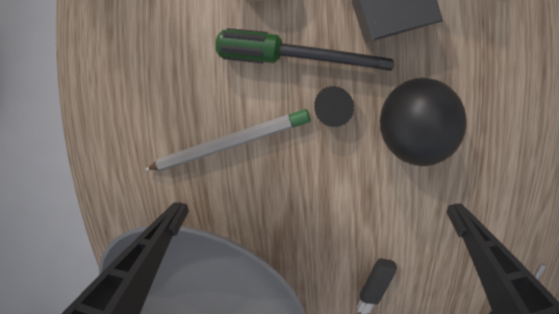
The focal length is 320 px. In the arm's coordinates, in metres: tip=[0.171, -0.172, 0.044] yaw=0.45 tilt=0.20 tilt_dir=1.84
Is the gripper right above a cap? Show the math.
Cap: pixel (333, 106)
Where the gripper would land: (312, 136)
Gap right in the picture ≈ 0.014 m
Gap up in the picture ≈ 0.023 m
Picture right, in the arm's axes = (cos(yaw), sin(yaw)) = (cos(0.45), sin(0.45)) = (0.900, 0.435)
Picture up, in the arm's axes = (-sin(yaw), cos(yaw)) = (-0.435, 0.900)
Move = gap right × picture right + gap up × picture up = 0.014 × (0.900, 0.435) + 0.023 × (-0.435, 0.900) = (0.003, 0.027) m
Goal = tip + move = (0.171, -0.172) + (0.003, 0.027) = (0.174, -0.145) m
Distance to move = √(0.003² + 0.027²) = 0.027 m
Lined up (within 0.02 m)? 0.027 ≥ 0.02, so no
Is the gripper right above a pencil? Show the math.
Pencil: pixel (232, 140)
Where the gripper would land: (312, 136)
Gap right in the picture ≈ -0.055 m
Gap up in the picture ≈ -0.001 m
Picture right, in the arm's axes = (cos(yaw), sin(yaw)) = (cos(0.45), sin(0.45)) = (0.900, 0.435)
Picture up, in the arm's axes = (-sin(yaw), cos(yaw)) = (-0.435, 0.900)
Move = gap right × picture right + gap up × picture up = -0.055 × (0.900, 0.435) + (-0.001) × (-0.435, 0.900) = (-0.049, -0.025) m
Goal = tip + move = (0.171, -0.172) + (-0.049, -0.025) = (0.122, -0.197) m
Distance to move = √((-0.049)² + (-0.025)²) = 0.055 m
Lined up (within 0.02 m)? 0.055 ≥ 0.02, so no
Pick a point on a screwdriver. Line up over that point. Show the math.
Screwdriver: pixel (273, 48)
Where the gripper would land: (312, 136)
Gap right in the picture ≈ -0.025 m
Gap up in the picture ≈ 0.062 m
Picture right, in the arm's axes = (cos(yaw), sin(yaw)) = (cos(0.45), sin(0.45)) = (0.900, 0.435)
Picture up, in the arm's axes = (-sin(yaw), cos(yaw)) = (-0.435, 0.900)
Move = gap right × picture right + gap up × picture up = -0.025 × (0.900, 0.435) + 0.062 × (-0.435, 0.900) = (-0.049, 0.045) m
Goal = tip + move = (0.171, -0.172) + (-0.049, 0.045) = (0.122, -0.127) m
Distance to move = √((-0.049)² + 0.045²) = 0.067 m
Lined up before the move (within 0.02 m)? 0.067 ≥ 0.02, so no
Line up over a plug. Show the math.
Plug: pixel (376, 284)
Where the gripper would land: (312, 136)
Gap right in the picture ≈ 0.052 m
Gap up in the picture ≈ -0.124 m
Picture right, in the arm's axes = (cos(yaw), sin(yaw)) = (cos(0.45), sin(0.45)) = (0.900, 0.435)
Picture up, in the arm's axes = (-sin(yaw), cos(yaw)) = (-0.435, 0.900)
Move = gap right × picture right + gap up × picture up = 0.052 × (0.900, 0.435) + (-0.124) × (-0.435, 0.900) = (0.101, -0.089) m
Goal = tip + move = (0.171, -0.172) + (0.101, -0.089) = (0.272, -0.261) m
Distance to move = √(0.101² + (-0.089)²) = 0.135 m
Lined up before the move (within 0.02 m)? 0.135 ≥ 0.02, so no
